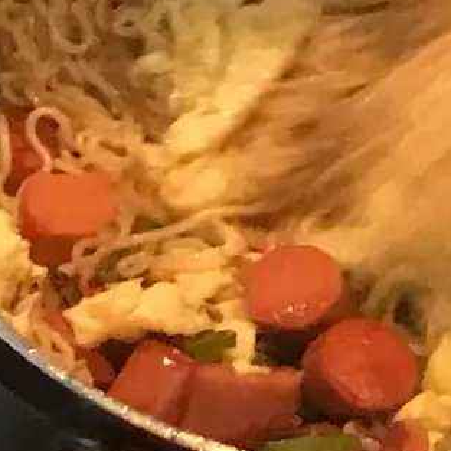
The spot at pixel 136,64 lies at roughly 674 millimeters from the camera.
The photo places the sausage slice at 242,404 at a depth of 593 millimeters.
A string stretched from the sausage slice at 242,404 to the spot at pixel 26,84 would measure 119 millimeters.
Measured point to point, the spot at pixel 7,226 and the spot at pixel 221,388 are 71 millimeters apart.
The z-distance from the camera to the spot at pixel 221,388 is 594 millimeters.
